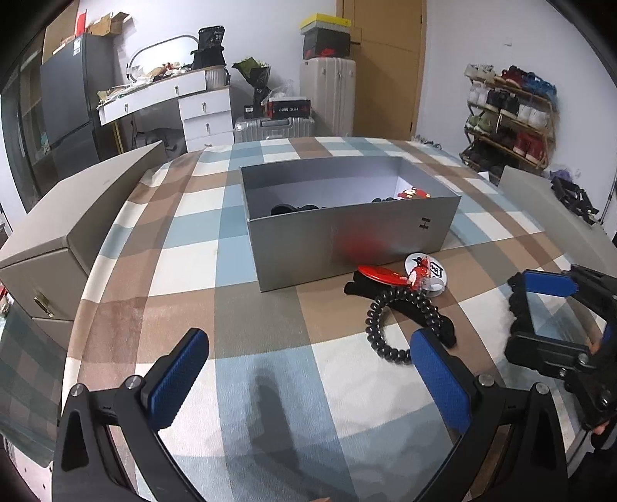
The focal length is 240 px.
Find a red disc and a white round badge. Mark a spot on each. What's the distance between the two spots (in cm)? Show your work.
Red disc: pixel (380, 274), depth ≈ 16.3 cm
White round badge: pixel (438, 277), depth ≈ 18.4 cm
Offset across the image ≈ 6.2 cm
Depth offset = 18.4 − 16.3 = 2.1 cm
Total distance = √(offset across the image² + depth offset²) = √(6.2² + 2.1²) = 6.5 cm
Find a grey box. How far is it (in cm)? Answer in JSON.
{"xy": [303, 246], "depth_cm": 15.9}
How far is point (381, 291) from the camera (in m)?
0.171
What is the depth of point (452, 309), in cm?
16.6
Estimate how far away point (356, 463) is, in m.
0.092
